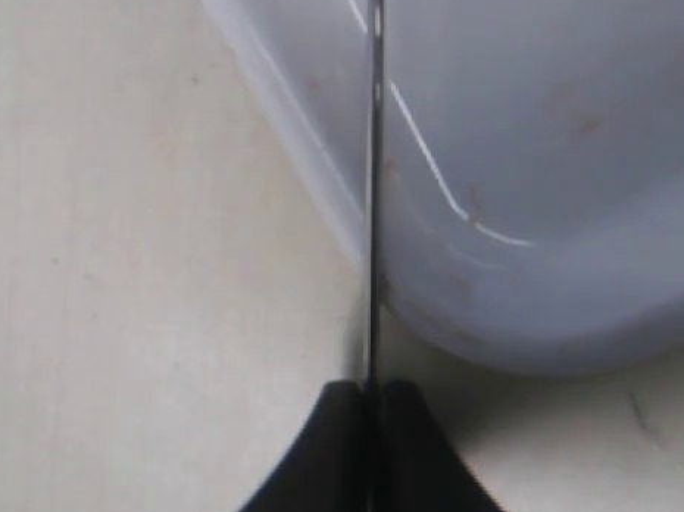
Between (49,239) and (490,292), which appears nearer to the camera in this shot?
(490,292)

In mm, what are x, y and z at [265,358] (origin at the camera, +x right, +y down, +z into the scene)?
(-14, 18, 129)

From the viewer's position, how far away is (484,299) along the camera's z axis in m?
0.109

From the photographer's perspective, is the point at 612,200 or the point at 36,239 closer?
the point at 612,200

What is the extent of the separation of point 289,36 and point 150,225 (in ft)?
0.142

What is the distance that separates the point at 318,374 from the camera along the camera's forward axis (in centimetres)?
12.7

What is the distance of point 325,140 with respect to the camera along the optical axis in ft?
0.375

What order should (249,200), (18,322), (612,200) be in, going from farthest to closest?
(18,322) > (249,200) > (612,200)

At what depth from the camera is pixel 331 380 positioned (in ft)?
0.414

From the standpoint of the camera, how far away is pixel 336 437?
0.314 feet

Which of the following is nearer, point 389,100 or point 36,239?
point 389,100

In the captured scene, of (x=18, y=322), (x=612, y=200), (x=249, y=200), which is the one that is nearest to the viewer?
(x=612, y=200)

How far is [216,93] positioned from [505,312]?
6.0cm

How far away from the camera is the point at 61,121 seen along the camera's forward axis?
13.4cm

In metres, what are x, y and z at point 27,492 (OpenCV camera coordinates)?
(-0.065, 0.048, 0.154)

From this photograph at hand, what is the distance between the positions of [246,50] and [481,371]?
0.211ft

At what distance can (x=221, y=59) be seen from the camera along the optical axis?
122 mm

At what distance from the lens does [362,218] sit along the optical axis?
11.5 cm

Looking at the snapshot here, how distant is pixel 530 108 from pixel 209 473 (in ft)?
0.288

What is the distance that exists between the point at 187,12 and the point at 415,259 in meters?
0.057

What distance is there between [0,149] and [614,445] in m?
0.121

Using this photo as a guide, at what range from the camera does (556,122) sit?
104 mm

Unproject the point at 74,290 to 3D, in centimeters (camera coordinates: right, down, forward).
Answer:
(-5.1, 0.7, 14.0)
